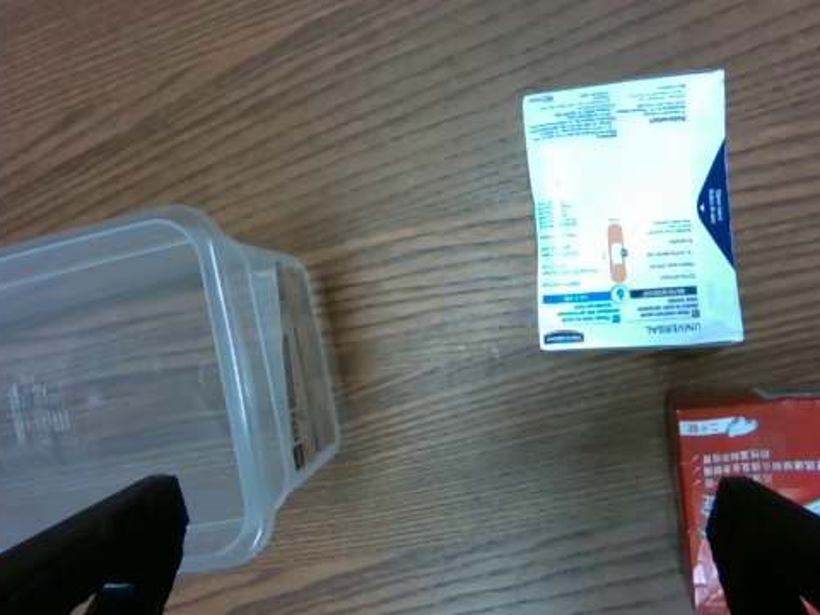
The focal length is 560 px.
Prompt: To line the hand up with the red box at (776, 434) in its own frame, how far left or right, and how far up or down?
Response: right 13.5 centimetres; down 6.8 centimetres

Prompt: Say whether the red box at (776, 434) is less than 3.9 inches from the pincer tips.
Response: no

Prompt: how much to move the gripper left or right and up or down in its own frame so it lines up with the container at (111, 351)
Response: left 19.5 centimetres; down 8.8 centimetres

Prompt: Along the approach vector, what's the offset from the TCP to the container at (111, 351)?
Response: ~21.1 centimetres

